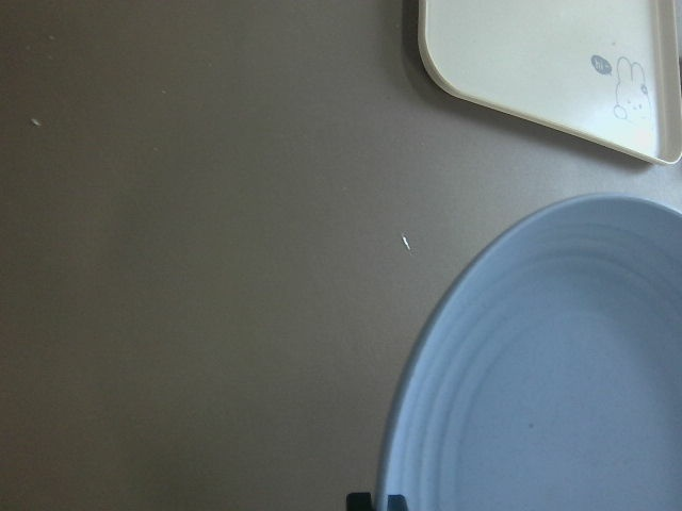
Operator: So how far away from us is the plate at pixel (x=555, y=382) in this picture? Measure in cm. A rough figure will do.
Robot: 20 cm
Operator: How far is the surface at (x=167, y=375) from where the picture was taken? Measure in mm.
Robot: 233 mm
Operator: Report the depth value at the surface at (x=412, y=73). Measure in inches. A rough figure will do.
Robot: 13 in
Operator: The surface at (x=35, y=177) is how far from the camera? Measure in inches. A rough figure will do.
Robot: 9 in
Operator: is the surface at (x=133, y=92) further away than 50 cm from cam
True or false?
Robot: False
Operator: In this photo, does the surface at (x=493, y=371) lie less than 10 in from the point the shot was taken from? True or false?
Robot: True
